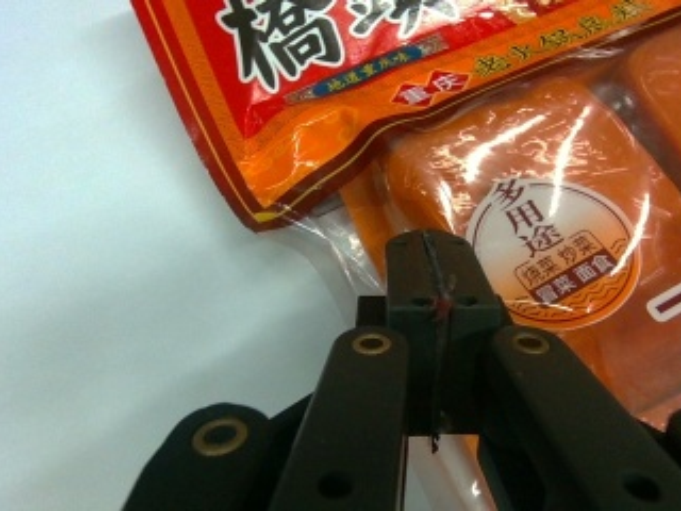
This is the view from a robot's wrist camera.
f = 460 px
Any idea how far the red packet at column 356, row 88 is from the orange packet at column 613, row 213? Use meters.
0.069
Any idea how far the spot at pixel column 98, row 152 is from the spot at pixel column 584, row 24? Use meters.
0.145
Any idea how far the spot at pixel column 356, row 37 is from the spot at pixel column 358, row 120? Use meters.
0.029
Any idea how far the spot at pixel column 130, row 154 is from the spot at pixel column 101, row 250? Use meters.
0.029
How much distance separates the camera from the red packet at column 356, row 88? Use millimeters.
116
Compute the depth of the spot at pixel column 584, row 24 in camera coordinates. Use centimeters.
12.8
